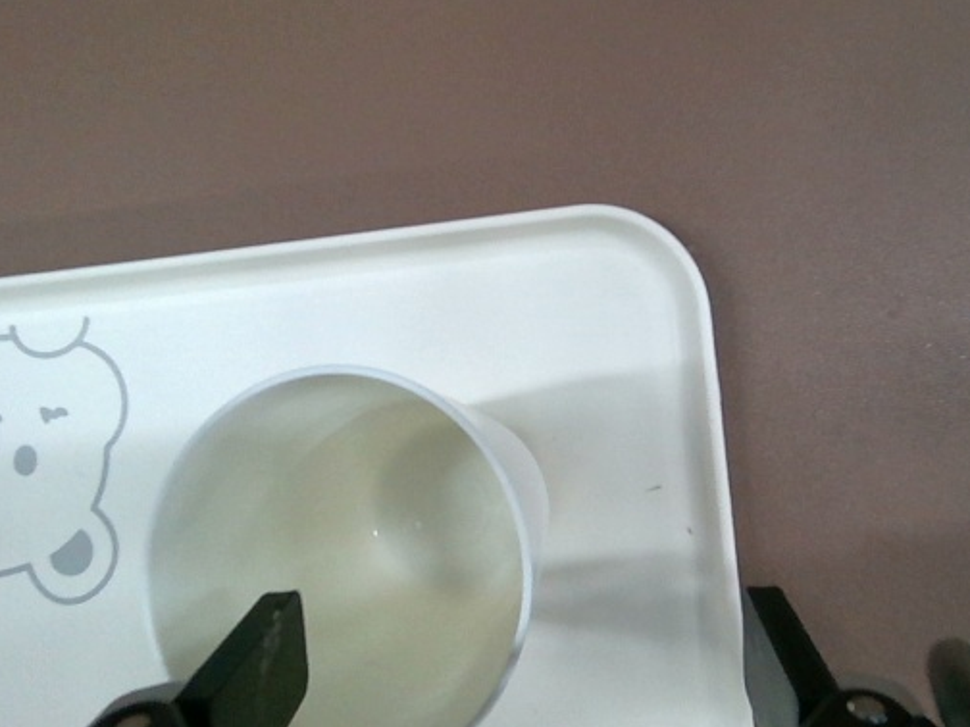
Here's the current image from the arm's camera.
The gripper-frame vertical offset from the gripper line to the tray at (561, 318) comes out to 2.2 inches up.
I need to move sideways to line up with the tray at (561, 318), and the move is 0.3 inches to the right.
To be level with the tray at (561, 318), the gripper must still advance 2.3 inches.
